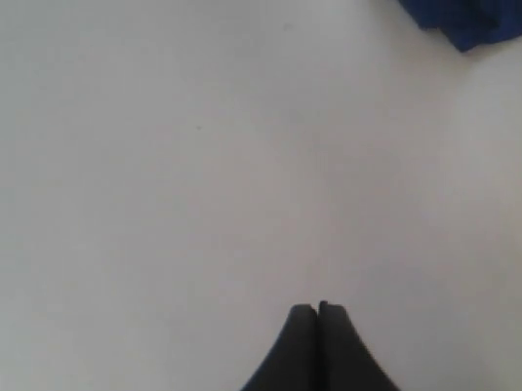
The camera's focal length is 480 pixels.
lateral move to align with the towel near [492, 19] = 3.6 in to the right
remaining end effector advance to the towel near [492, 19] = 6.6 in
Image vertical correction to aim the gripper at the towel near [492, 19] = up
